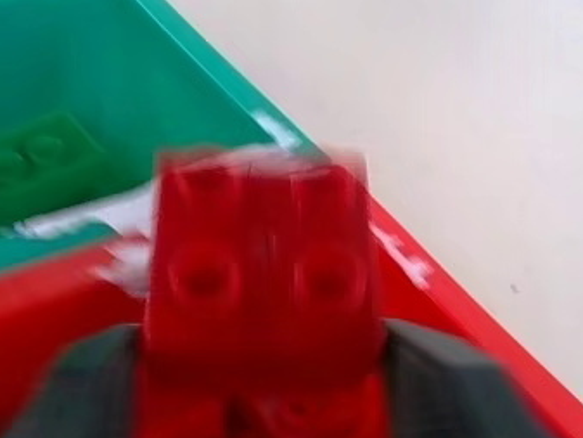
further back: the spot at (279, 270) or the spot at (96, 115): the spot at (96, 115)
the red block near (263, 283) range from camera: 9.4 centimeters
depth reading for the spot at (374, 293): 9.6 centimeters
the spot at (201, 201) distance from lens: 9.9 centimeters
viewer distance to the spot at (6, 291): 12.4 centimeters
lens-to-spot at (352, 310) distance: 9.3 centimeters
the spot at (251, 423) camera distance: 16.4 centimeters
